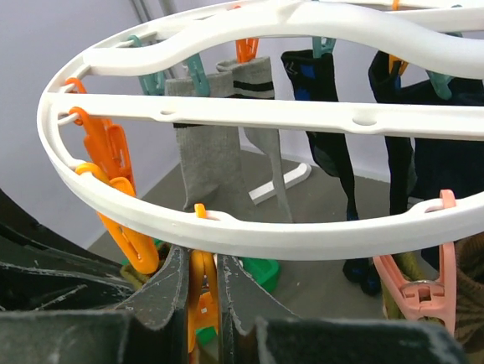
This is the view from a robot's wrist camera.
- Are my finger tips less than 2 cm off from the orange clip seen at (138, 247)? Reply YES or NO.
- NO
